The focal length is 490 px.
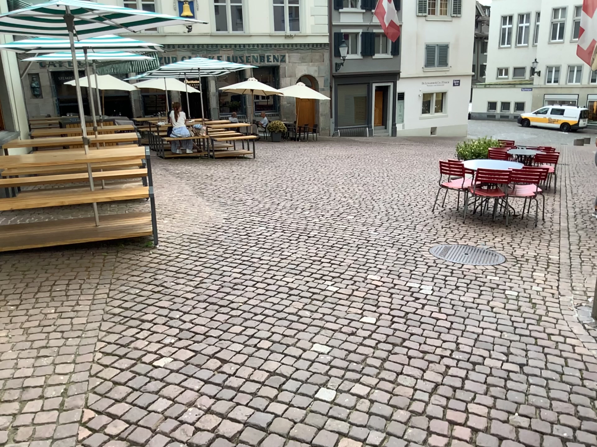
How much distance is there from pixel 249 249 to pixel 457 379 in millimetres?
2541

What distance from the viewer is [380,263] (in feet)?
15.0

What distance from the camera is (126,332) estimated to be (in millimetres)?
3113

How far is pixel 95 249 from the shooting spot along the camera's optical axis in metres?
4.78

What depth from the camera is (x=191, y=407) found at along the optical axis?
2.37m

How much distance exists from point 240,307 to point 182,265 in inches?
40.8

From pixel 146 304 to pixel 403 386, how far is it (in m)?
1.90

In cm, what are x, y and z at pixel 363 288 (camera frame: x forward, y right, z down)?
(394, 56, 52)

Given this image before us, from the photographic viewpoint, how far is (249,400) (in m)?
2.43

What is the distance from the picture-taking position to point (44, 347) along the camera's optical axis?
2.96 metres

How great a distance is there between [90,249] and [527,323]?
3856mm

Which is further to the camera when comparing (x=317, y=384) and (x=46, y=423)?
(x=317, y=384)

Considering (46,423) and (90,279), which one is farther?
(90,279)

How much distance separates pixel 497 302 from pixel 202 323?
2.21m

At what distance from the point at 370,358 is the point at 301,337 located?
0.47 meters

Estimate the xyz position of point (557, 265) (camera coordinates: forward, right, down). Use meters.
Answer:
(4.69, 2.50, 0.40)

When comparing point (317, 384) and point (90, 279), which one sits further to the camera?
point (90, 279)

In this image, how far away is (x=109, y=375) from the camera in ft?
8.68

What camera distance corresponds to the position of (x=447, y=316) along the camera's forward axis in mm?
3471

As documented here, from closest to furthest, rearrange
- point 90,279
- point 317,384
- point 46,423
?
point 46,423
point 317,384
point 90,279

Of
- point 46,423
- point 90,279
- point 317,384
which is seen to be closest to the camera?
point 46,423

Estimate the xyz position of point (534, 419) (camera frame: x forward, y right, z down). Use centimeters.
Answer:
(232, 113, 92)

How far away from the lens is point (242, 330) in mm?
3158
